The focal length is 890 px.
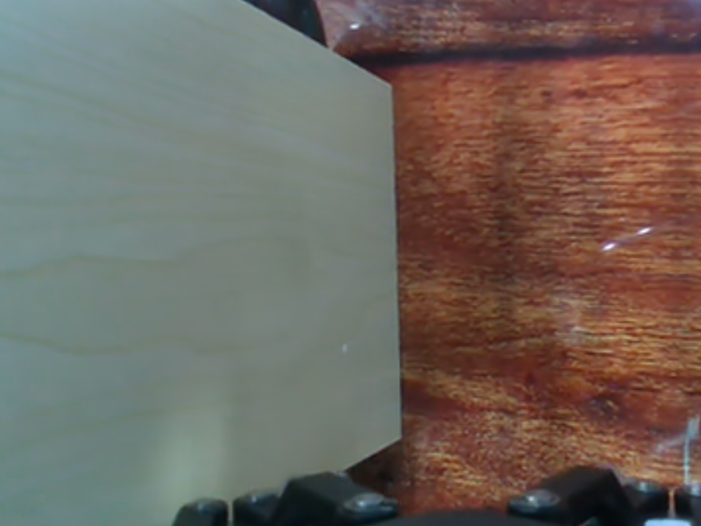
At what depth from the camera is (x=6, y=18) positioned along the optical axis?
20.1 cm

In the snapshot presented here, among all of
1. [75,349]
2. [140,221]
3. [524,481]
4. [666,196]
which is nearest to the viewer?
[75,349]

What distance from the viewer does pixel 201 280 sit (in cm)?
26.5

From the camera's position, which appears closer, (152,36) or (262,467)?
(152,36)

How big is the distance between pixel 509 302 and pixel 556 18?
130 millimetres

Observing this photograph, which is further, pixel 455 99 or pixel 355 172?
pixel 455 99

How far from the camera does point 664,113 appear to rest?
36.9 centimetres

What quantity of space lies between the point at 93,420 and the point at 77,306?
2.8 cm

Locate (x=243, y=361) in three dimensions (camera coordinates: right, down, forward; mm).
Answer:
(-33, 30, 285)

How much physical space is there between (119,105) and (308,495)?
0.126m

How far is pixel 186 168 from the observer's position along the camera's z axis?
25.9cm

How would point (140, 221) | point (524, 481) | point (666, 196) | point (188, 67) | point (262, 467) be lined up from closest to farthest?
point (140, 221) → point (188, 67) → point (262, 467) → point (666, 196) → point (524, 481)

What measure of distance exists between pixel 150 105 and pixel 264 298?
7.9 cm

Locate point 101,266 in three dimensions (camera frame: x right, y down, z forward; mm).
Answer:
(-59, 1, 226)

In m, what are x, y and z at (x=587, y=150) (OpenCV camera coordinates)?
(0.105, -0.050, 0.383)

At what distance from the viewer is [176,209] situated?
25.5cm

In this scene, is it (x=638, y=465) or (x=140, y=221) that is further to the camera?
(x=638, y=465)

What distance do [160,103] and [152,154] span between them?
0.015 metres

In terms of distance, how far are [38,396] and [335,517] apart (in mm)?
93

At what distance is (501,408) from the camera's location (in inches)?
15.64

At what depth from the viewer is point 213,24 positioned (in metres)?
0.275

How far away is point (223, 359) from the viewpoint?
0.274 m

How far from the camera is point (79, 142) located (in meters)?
0.219
